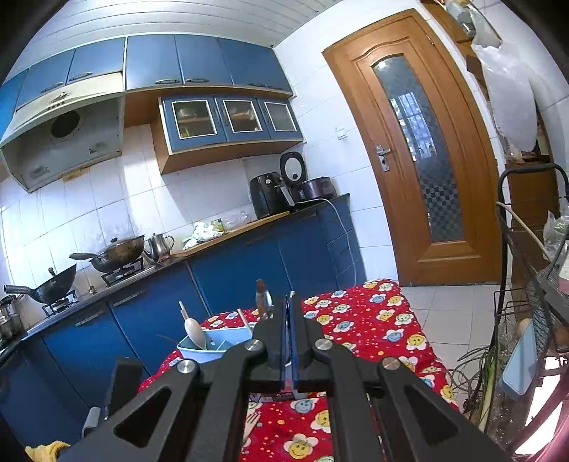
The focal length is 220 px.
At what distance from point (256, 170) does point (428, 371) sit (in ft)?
5.632

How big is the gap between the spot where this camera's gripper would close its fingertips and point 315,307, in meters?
0.412

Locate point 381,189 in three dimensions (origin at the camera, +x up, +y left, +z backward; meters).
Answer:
(0.392, -0.662, -1.366)

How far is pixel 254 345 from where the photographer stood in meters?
0.078

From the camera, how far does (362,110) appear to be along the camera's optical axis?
1.213 meters

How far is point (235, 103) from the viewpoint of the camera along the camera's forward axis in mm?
1233

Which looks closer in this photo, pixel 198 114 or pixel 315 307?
pixel 315 307

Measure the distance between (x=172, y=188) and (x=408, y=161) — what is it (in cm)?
153.4

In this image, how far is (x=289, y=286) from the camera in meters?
1.179

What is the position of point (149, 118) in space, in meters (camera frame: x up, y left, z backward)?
(0.860, 0.911, -1.061)

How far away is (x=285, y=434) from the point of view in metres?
0.201

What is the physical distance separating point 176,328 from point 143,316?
0.149 m

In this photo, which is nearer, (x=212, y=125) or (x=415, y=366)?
(x=415, y=366)

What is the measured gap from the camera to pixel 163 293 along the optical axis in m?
0.749

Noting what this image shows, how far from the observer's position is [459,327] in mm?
840

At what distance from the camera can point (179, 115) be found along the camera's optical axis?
99.3 cm

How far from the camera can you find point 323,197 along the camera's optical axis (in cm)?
152.0

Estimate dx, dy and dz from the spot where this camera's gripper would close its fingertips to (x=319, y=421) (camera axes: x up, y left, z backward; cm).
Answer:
(-18.6, -4.2, -8.1)

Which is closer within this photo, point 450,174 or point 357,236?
point 450,174

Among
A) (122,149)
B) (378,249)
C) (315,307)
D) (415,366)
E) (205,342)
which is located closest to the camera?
(415,366)

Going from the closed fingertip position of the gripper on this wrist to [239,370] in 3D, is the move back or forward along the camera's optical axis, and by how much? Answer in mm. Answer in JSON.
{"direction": "back", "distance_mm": 65}

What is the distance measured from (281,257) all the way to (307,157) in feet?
3.285

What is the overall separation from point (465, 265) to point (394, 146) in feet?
3.012

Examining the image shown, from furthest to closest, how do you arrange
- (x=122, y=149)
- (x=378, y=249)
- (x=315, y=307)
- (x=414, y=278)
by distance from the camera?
(x=378, y=249) > (x=414, y=278) > (x=122, y=149) > (x=315, y=307)

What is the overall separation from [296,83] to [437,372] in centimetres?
200.0

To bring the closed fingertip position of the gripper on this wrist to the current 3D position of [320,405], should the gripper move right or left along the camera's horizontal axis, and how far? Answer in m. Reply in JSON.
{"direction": "right", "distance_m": 0.047}

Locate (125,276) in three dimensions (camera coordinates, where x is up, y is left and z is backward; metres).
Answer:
(-0.137, 0.746, -0.809)
